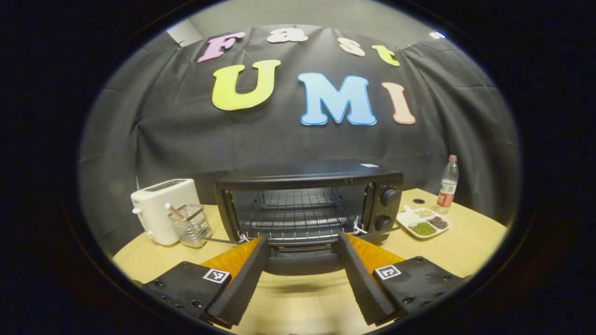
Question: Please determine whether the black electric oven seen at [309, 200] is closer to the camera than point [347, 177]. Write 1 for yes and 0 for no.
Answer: 0

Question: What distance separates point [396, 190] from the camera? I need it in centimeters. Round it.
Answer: 24 centimeters

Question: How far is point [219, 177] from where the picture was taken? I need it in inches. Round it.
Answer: 23 inches

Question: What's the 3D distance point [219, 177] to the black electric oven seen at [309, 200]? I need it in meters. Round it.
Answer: 0.40 meters

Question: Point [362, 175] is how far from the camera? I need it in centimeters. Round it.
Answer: 25 centimeters

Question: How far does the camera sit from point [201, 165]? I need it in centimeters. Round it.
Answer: 56 centimeters

